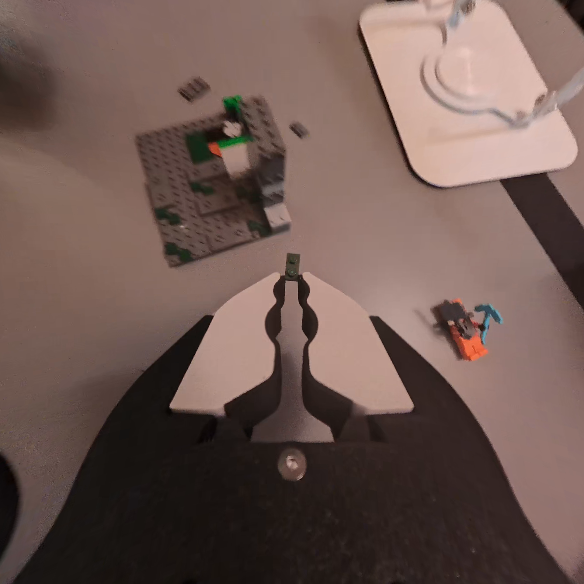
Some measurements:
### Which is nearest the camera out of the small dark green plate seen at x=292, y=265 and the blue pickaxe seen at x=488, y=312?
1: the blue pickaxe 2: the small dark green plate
2

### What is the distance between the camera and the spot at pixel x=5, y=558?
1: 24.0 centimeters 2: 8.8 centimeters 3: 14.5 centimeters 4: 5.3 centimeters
3

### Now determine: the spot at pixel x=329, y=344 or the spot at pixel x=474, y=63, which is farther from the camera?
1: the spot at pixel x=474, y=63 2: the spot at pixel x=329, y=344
1

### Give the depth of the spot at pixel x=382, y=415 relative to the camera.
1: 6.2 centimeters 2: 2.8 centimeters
1

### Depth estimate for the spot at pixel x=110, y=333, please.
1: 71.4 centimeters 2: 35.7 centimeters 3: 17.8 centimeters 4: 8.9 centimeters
3

